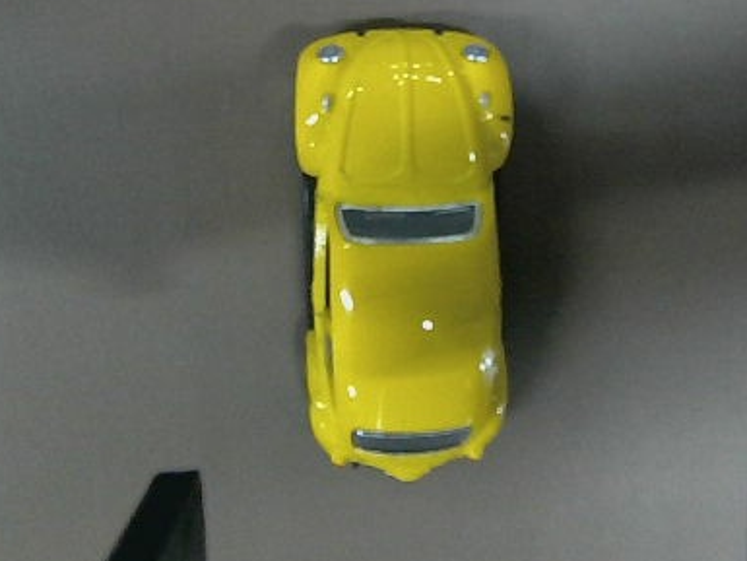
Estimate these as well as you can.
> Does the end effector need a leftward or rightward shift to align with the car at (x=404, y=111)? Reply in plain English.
The car lies to the gripper's left.
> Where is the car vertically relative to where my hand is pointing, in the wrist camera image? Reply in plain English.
In the gripper's frame, the car sits relative to its pointing line, up or down, at 6.4cm up.
